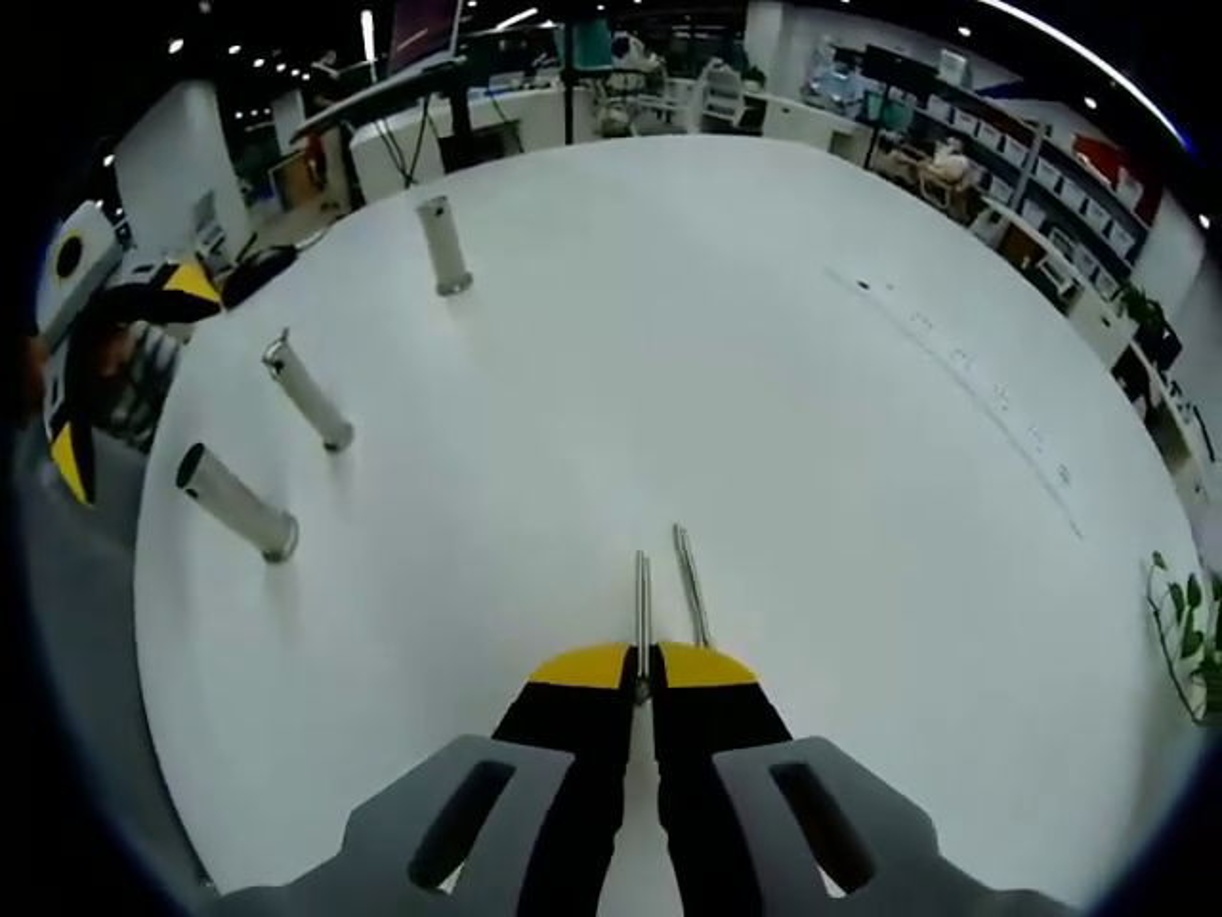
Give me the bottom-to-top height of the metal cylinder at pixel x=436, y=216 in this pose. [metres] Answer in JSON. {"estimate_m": 0.062}
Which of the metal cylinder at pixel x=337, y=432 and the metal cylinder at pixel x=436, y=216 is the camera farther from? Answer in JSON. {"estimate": "metal cylinder at pixel x=436, y=216"}
